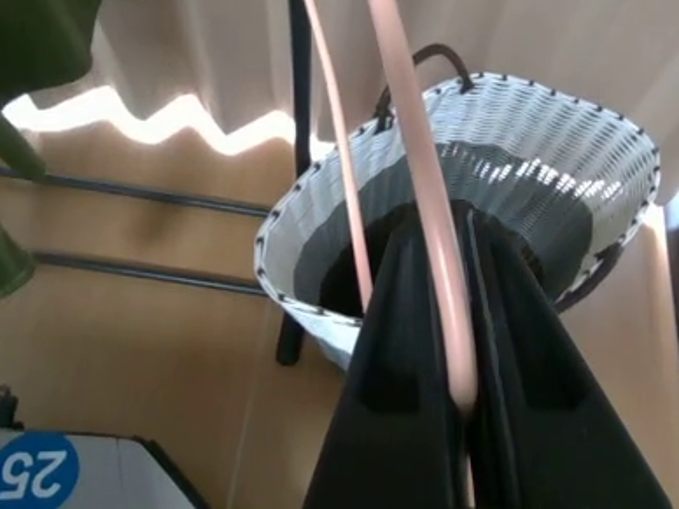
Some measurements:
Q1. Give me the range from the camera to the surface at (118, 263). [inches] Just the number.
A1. 41.2

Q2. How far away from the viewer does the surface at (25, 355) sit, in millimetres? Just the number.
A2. 991

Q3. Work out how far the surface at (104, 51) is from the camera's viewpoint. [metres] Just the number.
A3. 1.081

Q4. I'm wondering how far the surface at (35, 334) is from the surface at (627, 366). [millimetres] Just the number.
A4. 1017

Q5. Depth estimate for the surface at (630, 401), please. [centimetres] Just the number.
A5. 93.1

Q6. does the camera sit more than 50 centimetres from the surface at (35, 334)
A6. yes

